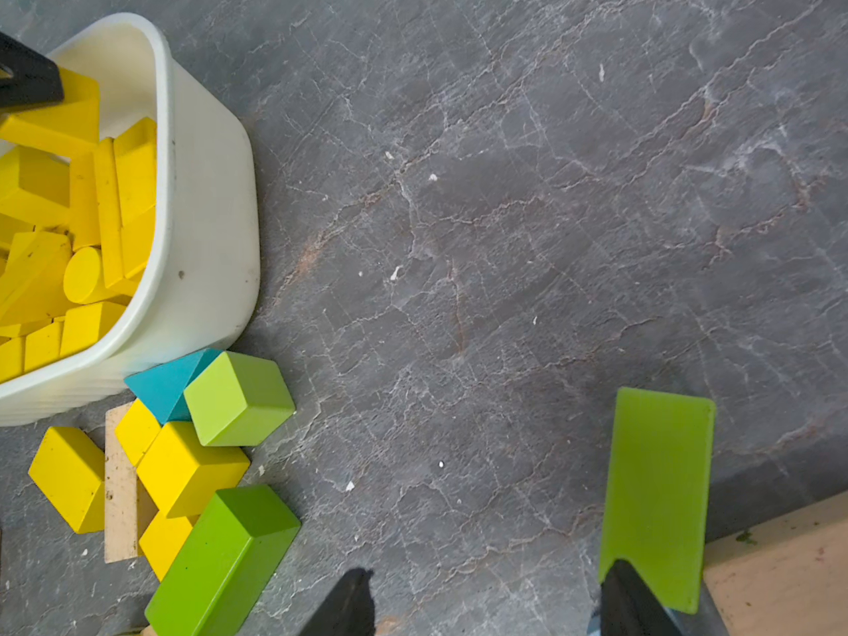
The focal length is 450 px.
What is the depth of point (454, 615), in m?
0.180
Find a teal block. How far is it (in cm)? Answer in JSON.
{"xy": [158, 385], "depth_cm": 21.7}
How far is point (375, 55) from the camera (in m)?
0.245
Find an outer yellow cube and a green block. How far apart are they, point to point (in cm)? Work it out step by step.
Outer yellow cube: at (65, 471), depth ≈ 25.3 cm
Green block: at (662, 429), depth ≈ 13.9 cm
Difference across the image ≈ 29.6 cm
Depth difference = 25.3 − 13.9 = 11.4 cm
Distance = √(difference across the image² + depth difference²) = √(29.6² + 11.4²) = 31.7 cm
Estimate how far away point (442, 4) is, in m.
0.235
